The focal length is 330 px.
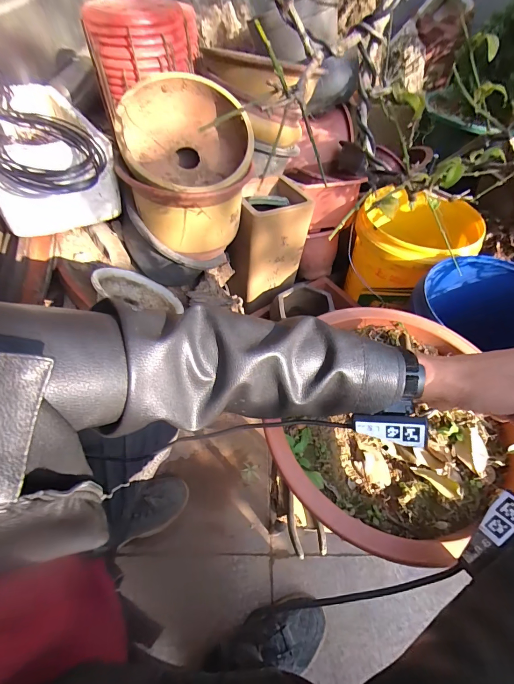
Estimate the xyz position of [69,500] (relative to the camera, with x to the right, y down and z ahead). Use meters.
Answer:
(-0.144, 0.122, 0.256)

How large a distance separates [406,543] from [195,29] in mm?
2056

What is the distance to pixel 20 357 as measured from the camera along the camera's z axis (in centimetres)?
17.5

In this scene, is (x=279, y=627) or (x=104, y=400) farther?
(x=279, y=627)

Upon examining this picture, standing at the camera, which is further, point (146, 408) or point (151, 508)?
point (151, 508)

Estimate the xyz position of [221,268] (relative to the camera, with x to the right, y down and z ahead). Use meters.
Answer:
(-0.099, -0.205, 0.930)

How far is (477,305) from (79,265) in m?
1.018

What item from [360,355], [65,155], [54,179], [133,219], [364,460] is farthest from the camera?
[133,219]

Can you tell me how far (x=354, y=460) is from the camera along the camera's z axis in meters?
0.383

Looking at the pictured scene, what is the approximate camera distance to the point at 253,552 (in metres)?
0.737

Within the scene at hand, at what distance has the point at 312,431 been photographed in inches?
15.72

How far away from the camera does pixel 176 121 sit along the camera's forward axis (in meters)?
0.770

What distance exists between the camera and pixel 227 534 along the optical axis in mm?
762

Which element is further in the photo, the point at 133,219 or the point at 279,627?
the point at 133,219

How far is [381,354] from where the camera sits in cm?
30.3

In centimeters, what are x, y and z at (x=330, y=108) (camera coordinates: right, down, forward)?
(23.3, -74.1, 104.8)

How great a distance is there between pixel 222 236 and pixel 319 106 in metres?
0.645

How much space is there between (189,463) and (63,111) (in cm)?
89.3

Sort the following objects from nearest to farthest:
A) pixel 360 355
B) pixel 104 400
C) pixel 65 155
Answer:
pixel 104 400
pixel 360 355
pixel 65 155

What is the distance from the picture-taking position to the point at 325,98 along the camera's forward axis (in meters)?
0.999

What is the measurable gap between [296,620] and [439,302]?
79.6 centimetres

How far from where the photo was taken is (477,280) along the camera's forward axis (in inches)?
31.80

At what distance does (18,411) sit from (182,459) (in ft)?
2.427
